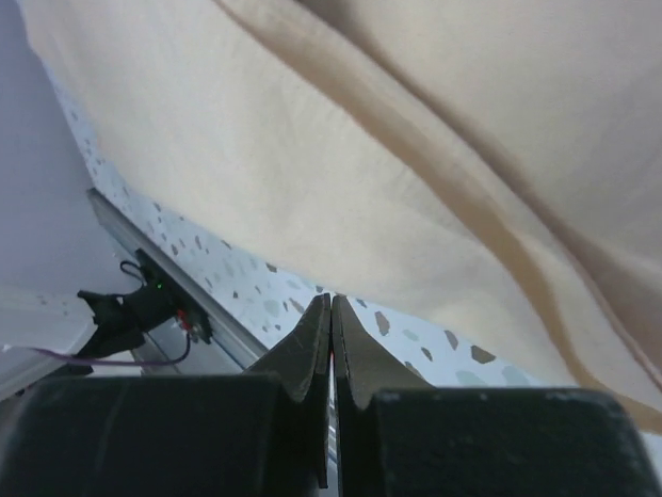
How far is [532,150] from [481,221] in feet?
0.115

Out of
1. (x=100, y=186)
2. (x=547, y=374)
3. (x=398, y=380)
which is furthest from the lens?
(x=100, y=186)

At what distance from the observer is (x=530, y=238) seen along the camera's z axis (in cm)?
16.1

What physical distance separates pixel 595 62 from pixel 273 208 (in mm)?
146

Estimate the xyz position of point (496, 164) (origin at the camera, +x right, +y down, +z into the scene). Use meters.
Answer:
(0.064, -0.032, 0.161)

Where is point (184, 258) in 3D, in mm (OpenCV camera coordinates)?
(-186, 13, 537)

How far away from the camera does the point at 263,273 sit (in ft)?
1.239

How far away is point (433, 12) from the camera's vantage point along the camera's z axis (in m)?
0.151

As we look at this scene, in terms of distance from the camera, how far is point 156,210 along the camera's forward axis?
1.732 feet

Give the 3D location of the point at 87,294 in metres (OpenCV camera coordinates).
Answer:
(-0.324, 0.062, 0.557)

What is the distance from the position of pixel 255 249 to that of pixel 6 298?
0.373 metres

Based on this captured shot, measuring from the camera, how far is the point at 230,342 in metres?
0.559

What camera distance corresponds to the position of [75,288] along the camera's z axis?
2.797 ft

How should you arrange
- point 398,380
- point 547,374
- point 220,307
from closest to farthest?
point 398,380 → point 547,374 → point 220,307

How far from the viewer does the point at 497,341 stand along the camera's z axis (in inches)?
8.06

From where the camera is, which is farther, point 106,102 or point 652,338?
point 106,102

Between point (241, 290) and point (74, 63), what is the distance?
0.243 meters

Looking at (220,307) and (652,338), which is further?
(220,307)

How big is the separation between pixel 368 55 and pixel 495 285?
0.362 ft

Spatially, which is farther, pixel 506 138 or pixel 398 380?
pixel 506 138

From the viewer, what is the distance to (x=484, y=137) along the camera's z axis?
15.9 centimetres

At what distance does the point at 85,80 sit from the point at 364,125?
0.261m

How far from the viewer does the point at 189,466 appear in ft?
0.097
